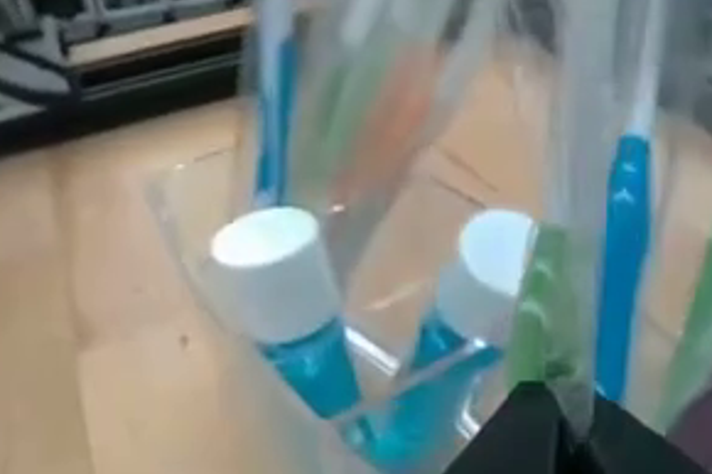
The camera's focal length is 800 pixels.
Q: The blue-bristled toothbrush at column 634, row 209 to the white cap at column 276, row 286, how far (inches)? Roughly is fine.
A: Around 3 in
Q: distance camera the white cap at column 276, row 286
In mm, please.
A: Around 159 mm
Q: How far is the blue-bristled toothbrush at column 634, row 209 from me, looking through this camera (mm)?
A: Around 154 mm
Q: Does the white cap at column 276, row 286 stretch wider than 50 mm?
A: No
